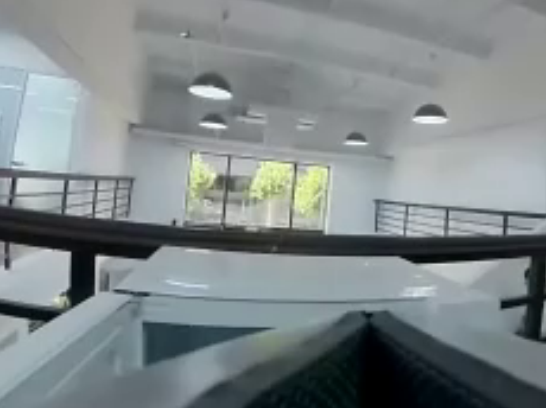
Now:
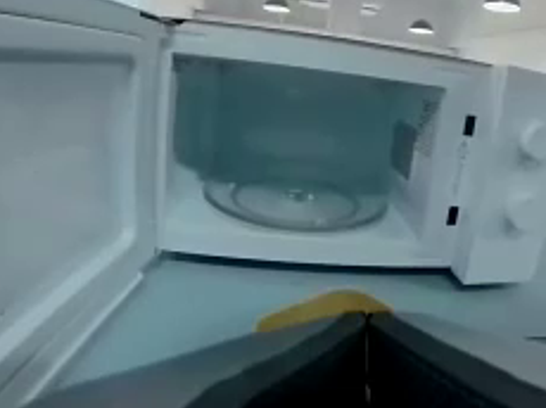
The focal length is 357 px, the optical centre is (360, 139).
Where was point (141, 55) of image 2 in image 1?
[116, 342]
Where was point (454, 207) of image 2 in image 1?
out of view
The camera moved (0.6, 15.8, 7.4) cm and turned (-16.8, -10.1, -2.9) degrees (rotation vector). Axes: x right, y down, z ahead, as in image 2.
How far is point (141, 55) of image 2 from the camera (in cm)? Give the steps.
In image 1: (116, 342)
Lens distortion: too large to triangulate
Estimated depth ≈ 26.9 cm
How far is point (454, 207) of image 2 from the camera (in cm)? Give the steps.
In image 1: out of view, so can't triangulate
Estimated depth ≈ 39.6 cm
